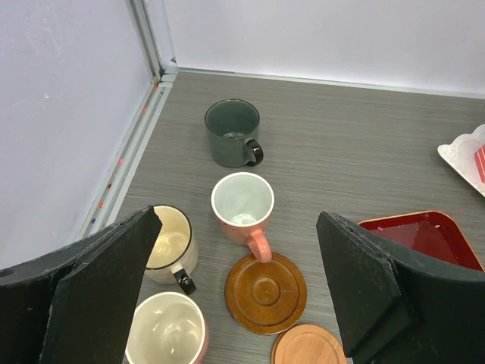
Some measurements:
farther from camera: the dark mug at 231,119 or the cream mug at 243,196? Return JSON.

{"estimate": "dark mug"}

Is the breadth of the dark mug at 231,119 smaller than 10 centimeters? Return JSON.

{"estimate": true}

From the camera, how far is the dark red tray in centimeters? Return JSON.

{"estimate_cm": 46.1}

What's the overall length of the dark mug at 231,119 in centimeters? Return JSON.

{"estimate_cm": 11.6}

